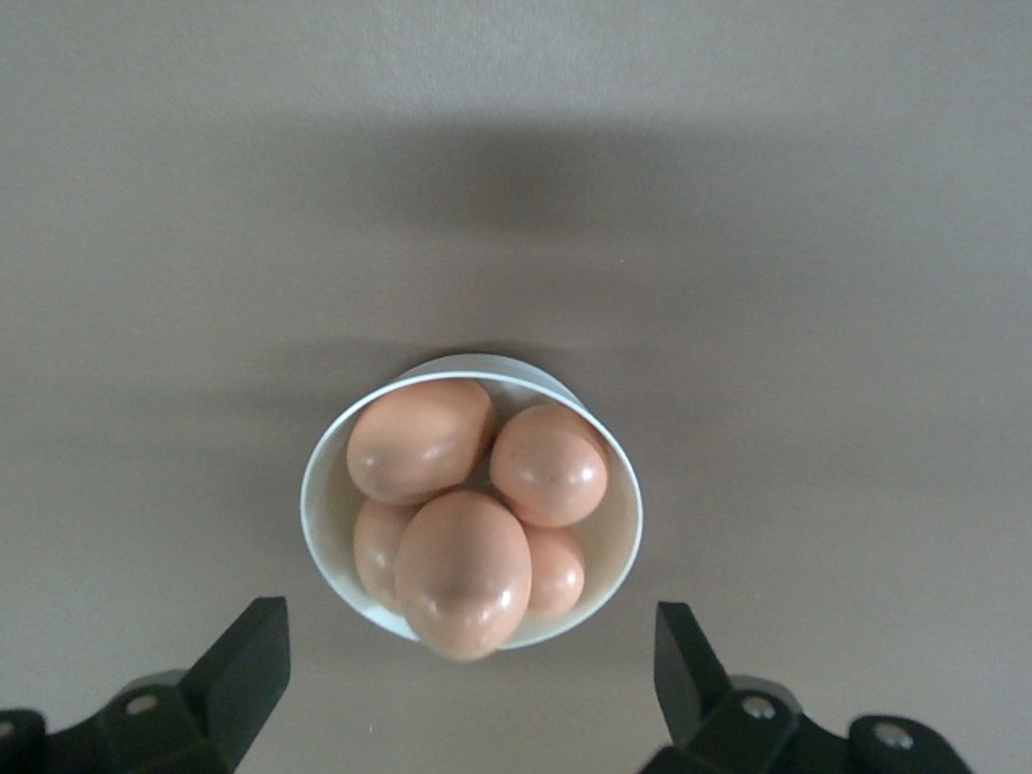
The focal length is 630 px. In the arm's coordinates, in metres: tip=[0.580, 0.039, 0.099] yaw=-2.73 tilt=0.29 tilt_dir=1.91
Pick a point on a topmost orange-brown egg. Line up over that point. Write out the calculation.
Topmost orange-brown egg: pixel (463, 573)
Where the gripper would land: (486, 535)
Offset right in the image ≈ -0.007 m
Offset up in the image ≈ -0.008 m
Image right, in the arm's axes = (cos(yaw), sin(yaw)) = (cos(-2.73), sin(-2.73)) = (-0.916, -0.400)
Image up, in the arm's axes = (-sin(yaw), cos(yaw)) = (0.400, -0.916)
Move = offset right * image right + offset up * image up = -0.007 * (-0.916, -0.400) + (-0.008) * (0.400, -0.916) = (0.003, 0.010) m
Target = tip + move = (0.580, 0.039) + (0.003, 0.010) = (0.583, 0.049) m
Distance to move = sqrt(0.003^2 + 0.010^2) = 0.010 m
Lined up before the move (within 0.02 m)? 0.010 < 0.02, so yes
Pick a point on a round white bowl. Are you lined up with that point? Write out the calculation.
Round white bowl: pixel (623, 539)
Where the gripper would land: (486, 535)
Offset right in the image ≈ 0.048 m
Offset up in the image ≈ -0.021 m
Image right, in the arm's axes = (cos(yaw), sin(yaw)) = (cos(-2.73), sin(-2.73)) = (-0.916, -0.400)
Image up, in the arm's axes = (-sin(yaw), cos(yaw)) = (0.400, -0.916)
Move = offset right * image right + offset up * image up = 0.048 * (-0.916, -0.400) + (-0.021) * (0.400, -0.916) = (-0.052, 0.000) m
Target = tip + move = (0.580, 0.039) + (-0.052, 0.000) = (0.528, 0.039) m
Distance to move = sqrt((-0.052)^2 + 0.000^2) = 0.052 m
Lined up (within 0.02 m)? 0.052 >= 0.02, so no
